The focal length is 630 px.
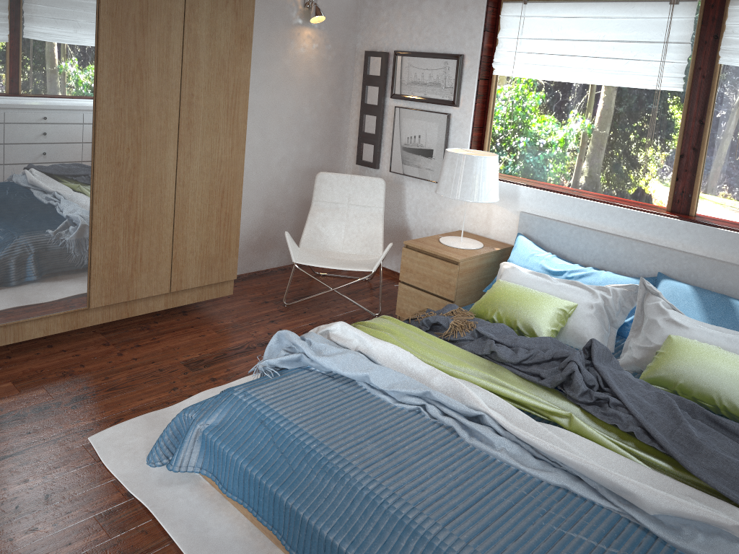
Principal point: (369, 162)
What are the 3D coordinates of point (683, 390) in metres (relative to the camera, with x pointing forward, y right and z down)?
(2.60, 1.30, 0.94)

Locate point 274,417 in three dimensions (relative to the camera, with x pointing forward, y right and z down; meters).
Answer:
(2.23, -0.34, 0.90)

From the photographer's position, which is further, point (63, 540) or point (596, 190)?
point (596, 190)

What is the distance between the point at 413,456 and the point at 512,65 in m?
2.75

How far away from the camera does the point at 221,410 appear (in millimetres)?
2312

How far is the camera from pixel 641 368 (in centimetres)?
283

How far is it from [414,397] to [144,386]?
4.40 ft

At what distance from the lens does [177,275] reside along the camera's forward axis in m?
3.50

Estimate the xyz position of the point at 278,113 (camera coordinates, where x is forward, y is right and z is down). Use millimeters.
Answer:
(4575, -663, -357)

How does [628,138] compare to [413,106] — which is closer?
[628,138]

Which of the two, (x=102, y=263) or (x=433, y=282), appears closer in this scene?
(x=102, y=263)

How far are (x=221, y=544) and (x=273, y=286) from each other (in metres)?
2.43

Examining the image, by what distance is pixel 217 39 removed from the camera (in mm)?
3440

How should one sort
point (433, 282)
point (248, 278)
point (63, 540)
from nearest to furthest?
point (63, 540), point (433, 282), point (248, 278)

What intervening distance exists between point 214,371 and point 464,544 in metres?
1.75

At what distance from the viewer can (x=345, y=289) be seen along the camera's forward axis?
4.46m

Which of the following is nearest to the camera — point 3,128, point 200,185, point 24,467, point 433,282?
point 24,467

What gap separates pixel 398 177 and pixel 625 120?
1.71m

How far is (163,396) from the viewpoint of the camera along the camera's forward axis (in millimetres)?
2850

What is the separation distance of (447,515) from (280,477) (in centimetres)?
55

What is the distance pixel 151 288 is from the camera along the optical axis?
340 centimetres

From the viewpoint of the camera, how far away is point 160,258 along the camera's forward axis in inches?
134

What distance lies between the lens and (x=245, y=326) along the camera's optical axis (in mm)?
3684
